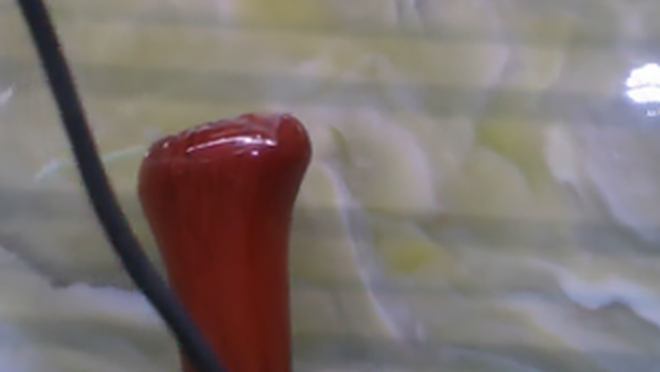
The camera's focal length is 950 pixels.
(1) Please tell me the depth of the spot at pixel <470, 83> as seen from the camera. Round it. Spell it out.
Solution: Thirty centimetres
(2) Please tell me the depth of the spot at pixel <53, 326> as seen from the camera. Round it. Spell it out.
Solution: Thirty centimetres
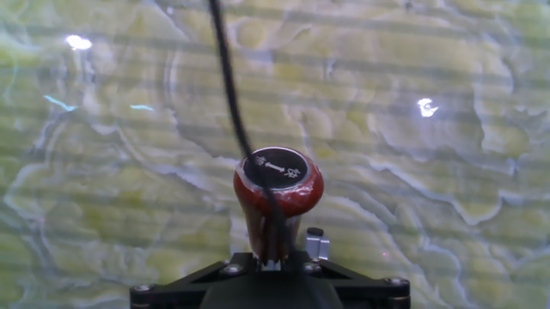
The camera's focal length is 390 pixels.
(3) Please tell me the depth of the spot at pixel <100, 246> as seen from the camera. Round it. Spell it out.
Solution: Forty centimetres
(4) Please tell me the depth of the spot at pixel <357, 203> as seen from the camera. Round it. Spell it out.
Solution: Forty centimetres
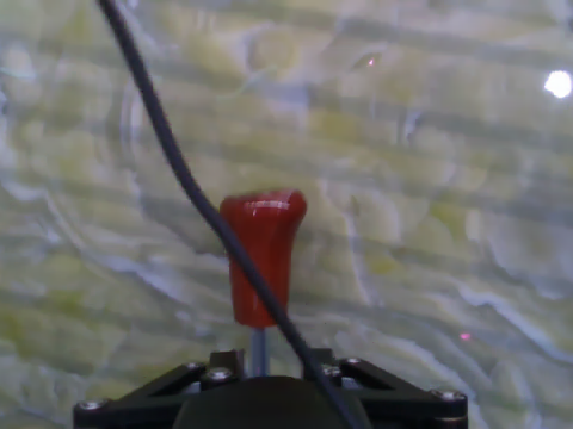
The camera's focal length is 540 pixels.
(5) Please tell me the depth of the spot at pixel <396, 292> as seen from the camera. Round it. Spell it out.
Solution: Thirty-three centimetres
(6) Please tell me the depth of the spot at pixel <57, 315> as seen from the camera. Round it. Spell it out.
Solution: Thirty-five centimetres
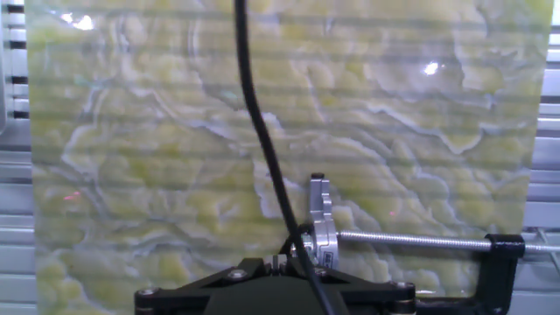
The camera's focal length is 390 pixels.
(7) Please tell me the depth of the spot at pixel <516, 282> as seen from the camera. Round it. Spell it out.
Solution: Fifty-one centimetres
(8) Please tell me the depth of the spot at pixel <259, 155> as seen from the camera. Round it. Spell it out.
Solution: Forty-eight centimetres
